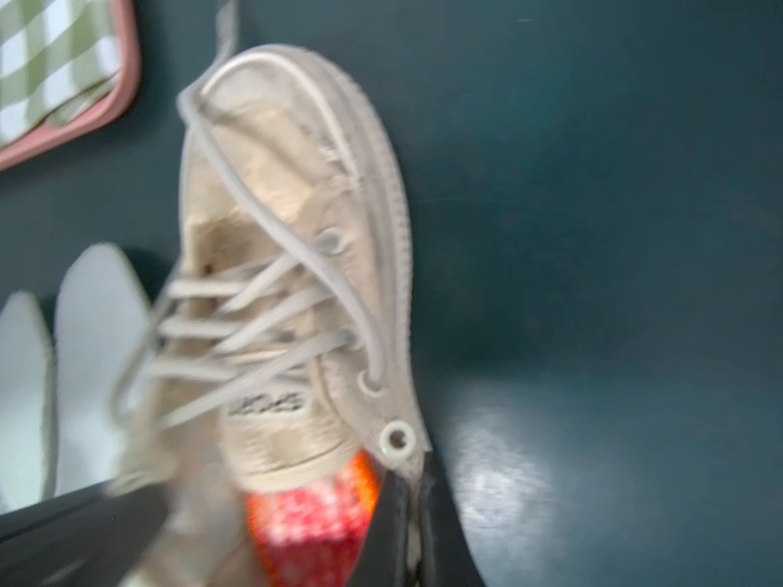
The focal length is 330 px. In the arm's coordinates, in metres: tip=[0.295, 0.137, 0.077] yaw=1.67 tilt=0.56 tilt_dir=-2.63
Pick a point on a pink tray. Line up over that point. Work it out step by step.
Pink tray: at (44, 137)
Going straight down, the gripper lands at: (405, 476)
Offset right in the picture ≈ -0.245 m
Offset up in the picture ≈ 0.142 m
Picture right, in the arm's axes = (cos(yaw), sin(yaw)) = (cos(1.67), sin(1.67)) = (-0.099, 0.995)
Picture up, in the arm's axes = (-sin(yaw), cos(yaw)) = (-0.995, -0.099)
Move = offset right · picture right + offset up · picture up = -0.245 · (-0.099, 0.995) + 0.142 · (-0.995, -0.099) = (-0.117, -0.258) m
Target = tip + move = (0.295, 0.137) + (-0.117, -0.258) = (0.178, -0.121) m
Length of the move = √((-0.117)² + (-0.258)²) = 0.283 m
Already lined up (within 0.02 m)? 0.283 ≥ 0.02, so no
